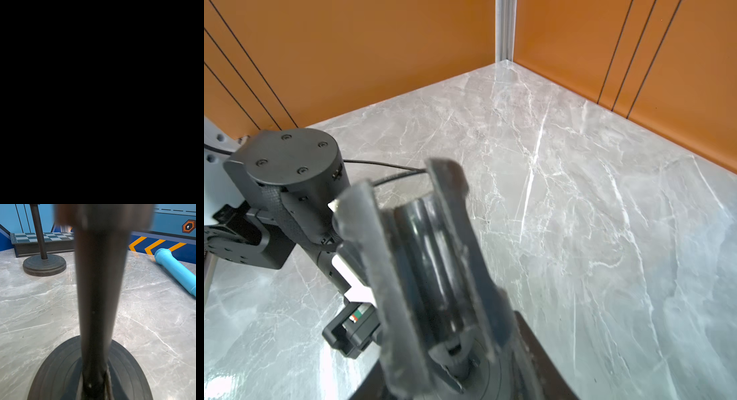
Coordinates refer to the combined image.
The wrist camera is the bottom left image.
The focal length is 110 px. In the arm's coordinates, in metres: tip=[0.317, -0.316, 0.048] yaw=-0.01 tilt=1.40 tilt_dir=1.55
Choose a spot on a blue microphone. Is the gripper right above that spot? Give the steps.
Blue microphone: pixel (178, 272)
Spot straight below the gripper: (91, 380)
Error right in the image: about 0.230 m
Error up in the image: about 0.234 m
Image right, in the arm's axes = (cos(yaw), sin(yaw)) = (cos(-0.01), sin(-0.01)) = (1.000, -0.010)
Image up, in the arm's axes = (-sin(yaw), cos(yaw)) = (0.010, 1.000)
Move = error right * image right + error up * image up = 0.230 * (1.000, -0.010) + 0.234 * (0.010, 1.000) = (0.232, 0.232) m
Goal = tip + move = (0.317, -0.316) + (0.232, 0.232) = (0.549, -0.084) m
Length of the move = sqrt(0.232^2 + 0.232^2) = 0.328 m
Lined up (within 0.02 m)? 0.328 >= 0.02, so no
